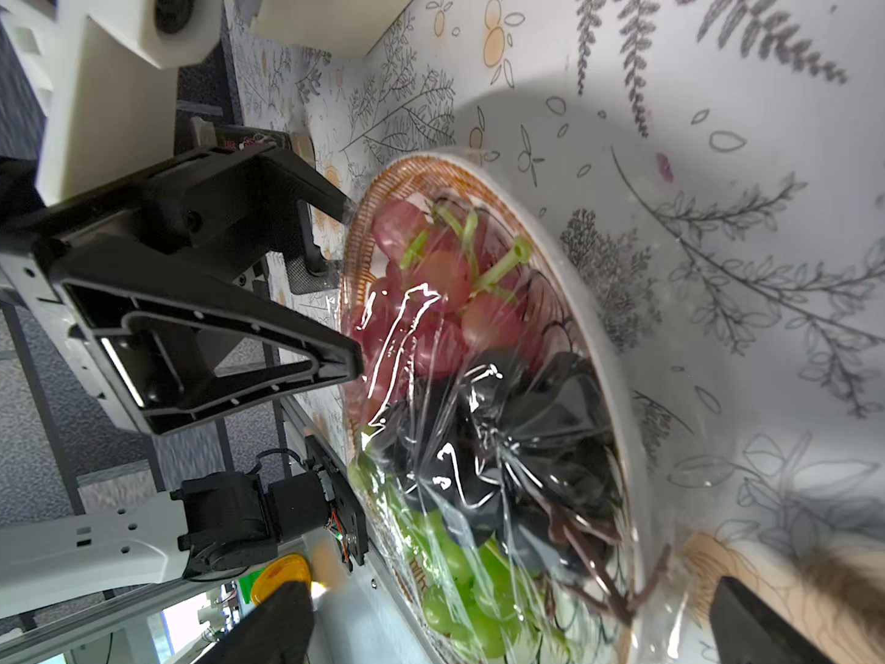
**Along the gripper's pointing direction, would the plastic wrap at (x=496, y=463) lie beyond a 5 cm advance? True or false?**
False

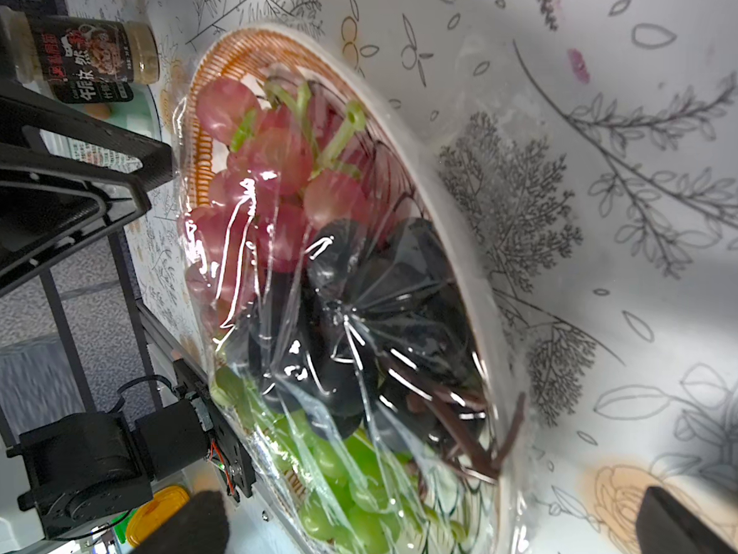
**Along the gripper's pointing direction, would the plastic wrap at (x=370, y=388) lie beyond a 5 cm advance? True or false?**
False

